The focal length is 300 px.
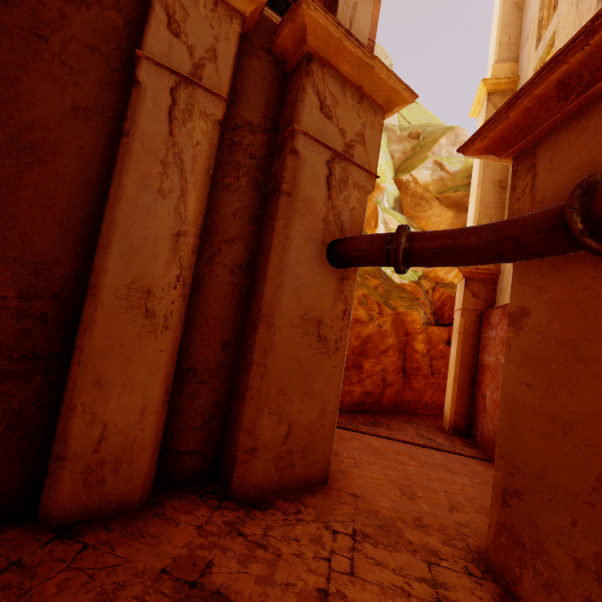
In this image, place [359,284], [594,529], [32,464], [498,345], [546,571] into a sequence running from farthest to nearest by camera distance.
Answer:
[359,284] > [498,345] > [32,464] > [546,571] > [594,529]

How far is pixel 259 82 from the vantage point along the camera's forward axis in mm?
5148

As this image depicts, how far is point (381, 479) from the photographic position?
19.1ft

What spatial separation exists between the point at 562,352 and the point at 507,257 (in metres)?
1.16

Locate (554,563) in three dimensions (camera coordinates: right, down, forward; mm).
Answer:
(2502, 2595, 2971)

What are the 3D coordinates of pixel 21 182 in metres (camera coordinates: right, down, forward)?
(-3.26, -1.39, 3.50)

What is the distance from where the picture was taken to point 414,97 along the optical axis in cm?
594

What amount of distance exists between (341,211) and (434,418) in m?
9.89

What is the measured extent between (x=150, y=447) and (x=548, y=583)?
461cm

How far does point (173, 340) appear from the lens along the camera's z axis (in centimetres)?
407

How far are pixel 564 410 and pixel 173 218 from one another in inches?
200

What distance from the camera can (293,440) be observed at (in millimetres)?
4879

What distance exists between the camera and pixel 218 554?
337 centimetres

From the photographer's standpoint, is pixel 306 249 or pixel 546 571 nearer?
pixel 546 571

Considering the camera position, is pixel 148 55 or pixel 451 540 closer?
pixel 148 55

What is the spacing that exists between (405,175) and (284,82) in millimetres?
15471

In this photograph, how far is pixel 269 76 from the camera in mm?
5254

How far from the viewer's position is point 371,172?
5746 millimetres

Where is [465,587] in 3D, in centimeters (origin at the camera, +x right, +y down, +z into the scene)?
(188, 328, 345)

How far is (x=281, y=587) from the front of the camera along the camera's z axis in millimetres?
3070

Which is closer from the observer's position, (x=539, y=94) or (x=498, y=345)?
(x=539, y=94)

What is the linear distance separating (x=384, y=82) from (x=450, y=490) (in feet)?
25.7

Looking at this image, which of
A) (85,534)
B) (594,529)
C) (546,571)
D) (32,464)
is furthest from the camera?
(32,464)
